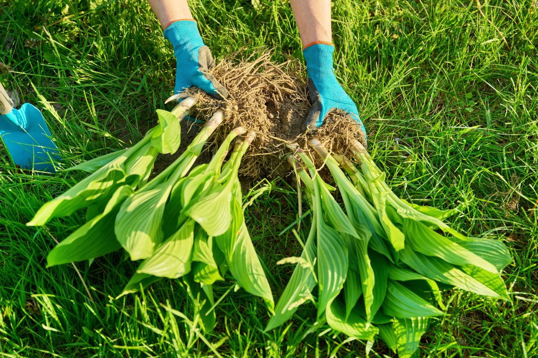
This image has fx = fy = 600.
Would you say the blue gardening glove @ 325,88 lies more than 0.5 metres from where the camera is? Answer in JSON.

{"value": true}

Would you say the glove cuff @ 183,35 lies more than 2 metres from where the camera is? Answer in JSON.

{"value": false}

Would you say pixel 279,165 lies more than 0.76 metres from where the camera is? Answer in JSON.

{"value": true}

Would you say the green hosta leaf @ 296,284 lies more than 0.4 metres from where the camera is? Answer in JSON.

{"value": true}

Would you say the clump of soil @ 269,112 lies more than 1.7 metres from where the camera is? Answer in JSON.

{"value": false}

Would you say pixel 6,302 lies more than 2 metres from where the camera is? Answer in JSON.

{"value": false}

